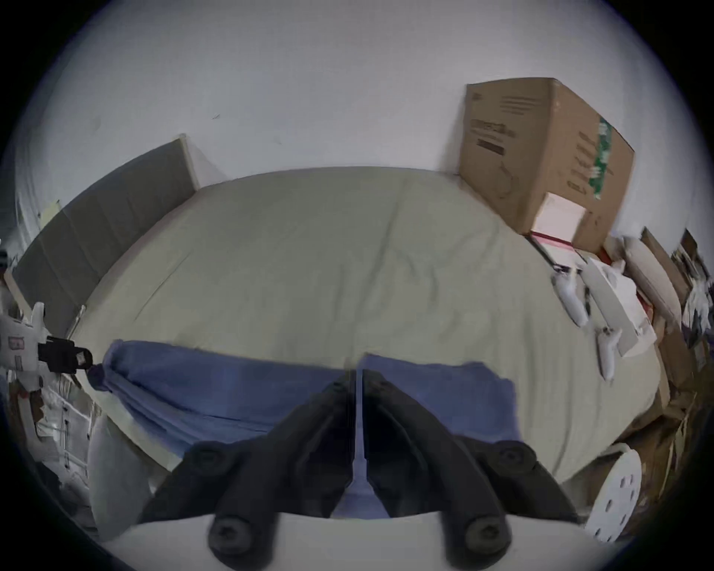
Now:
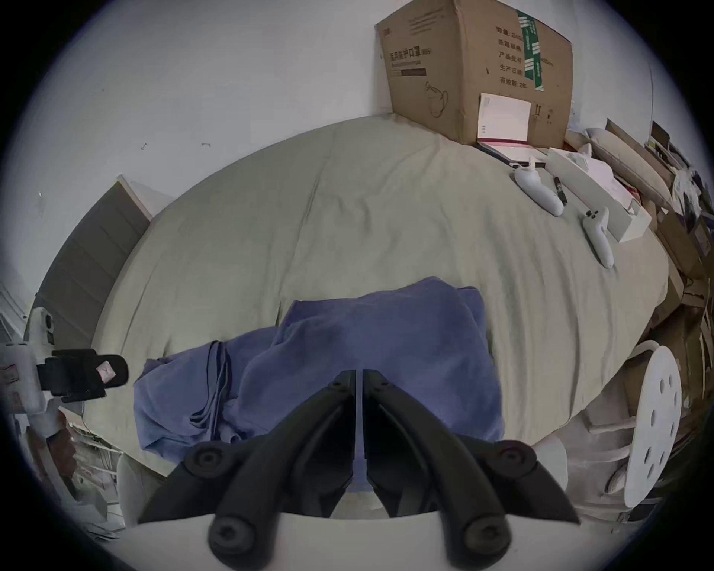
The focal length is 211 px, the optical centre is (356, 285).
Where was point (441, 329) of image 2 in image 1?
[480, 407]
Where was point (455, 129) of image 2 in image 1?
[515, 217]
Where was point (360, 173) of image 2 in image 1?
[430, 237]
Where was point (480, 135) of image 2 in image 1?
[534, 229]
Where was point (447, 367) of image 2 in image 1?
[477, 437]
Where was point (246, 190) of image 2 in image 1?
[313, 208]
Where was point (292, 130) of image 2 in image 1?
[362, 160]
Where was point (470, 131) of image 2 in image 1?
[527, 222]
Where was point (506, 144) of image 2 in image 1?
[553, 242]
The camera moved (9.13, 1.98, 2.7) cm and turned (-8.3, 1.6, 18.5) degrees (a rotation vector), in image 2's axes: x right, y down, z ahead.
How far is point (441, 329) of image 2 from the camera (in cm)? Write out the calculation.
Match in image 1: (480, 407)
Lens distortion: too large to triangulate
Depth ≈ 18.4 cm
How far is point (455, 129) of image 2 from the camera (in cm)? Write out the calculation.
Match in image 1: (515, 217)
Lens distortion: too large to triangulate
Depth ≈ 44.8 cm
